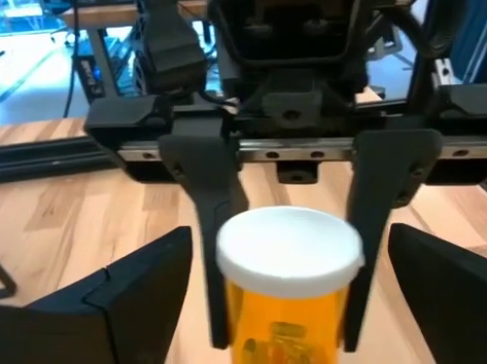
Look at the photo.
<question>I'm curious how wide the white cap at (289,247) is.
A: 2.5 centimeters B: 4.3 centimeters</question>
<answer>B</answer>
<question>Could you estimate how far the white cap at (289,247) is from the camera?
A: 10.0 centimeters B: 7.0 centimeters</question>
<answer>A</answer>
